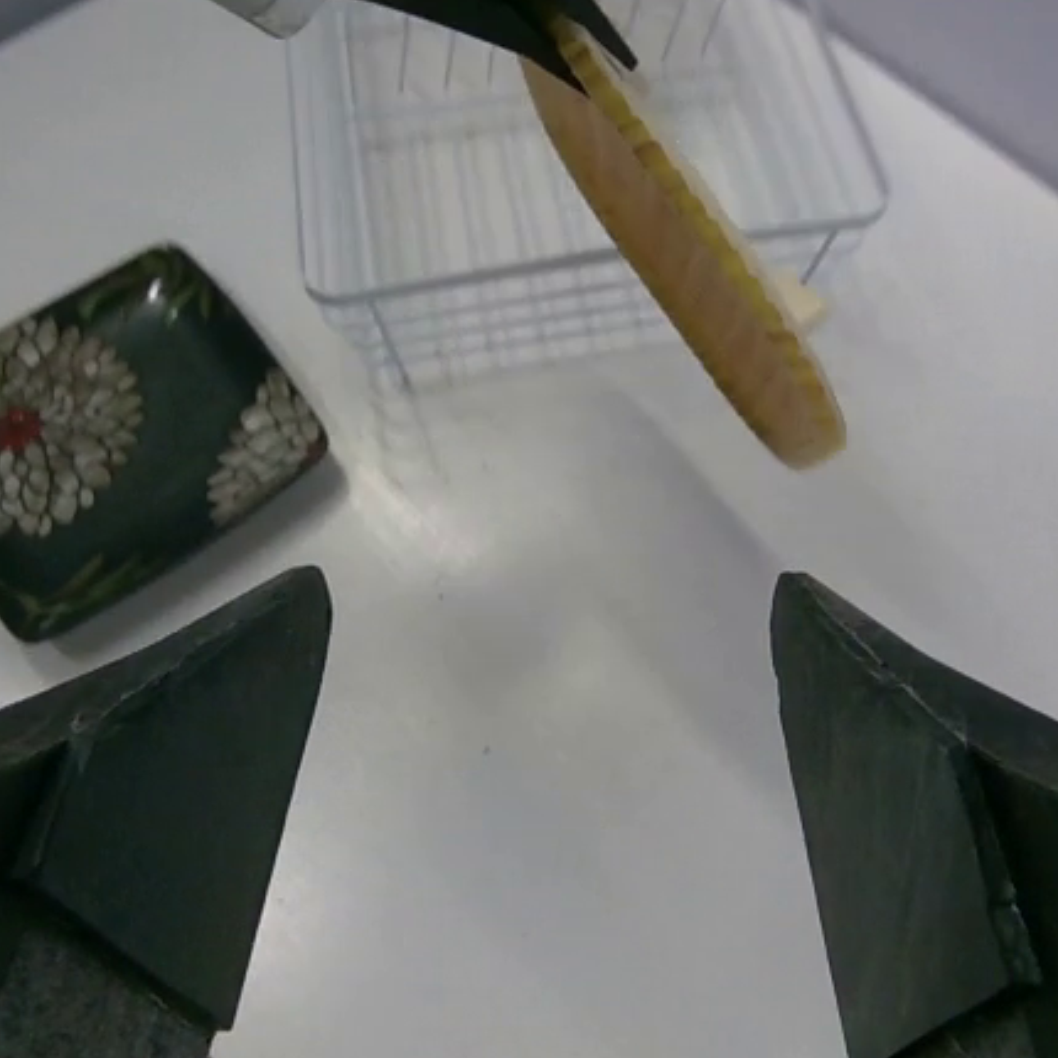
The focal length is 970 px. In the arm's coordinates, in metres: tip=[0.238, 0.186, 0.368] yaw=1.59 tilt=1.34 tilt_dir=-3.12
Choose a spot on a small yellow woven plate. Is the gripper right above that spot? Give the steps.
Small yellow woven plate: pixel (645, 193)
Spot straight below the gripper: (574, 840)
Offset right in the image: about 0.023 m
Offset up in the image: about 0.145 m
Image right, in the arm's axes = (cos(yaw), sin(yaw)) = (cos(1.59), sin(1.59)) = (-0.019, 1.000)
Image up, in the arm's axes = (-sin(yaw), cos(yaw)) = (-1.000, -0.019)
Move = offset right * image right + offset up * image up = 0.023 * (-0.019, 1.000) + 0.145 * (-1.000, -0.019) = (-0.145, 0.020) m
New position = tip + move = (0.238, 0.186) + (-0.145, 0.020) = (0.093, 0.206) m
Length of the move = sqrt((-0.145)^2 + 0.020^2) = 0.146 m
Lined up (within 0.02 m)? 0.146 >= 0.02, so no
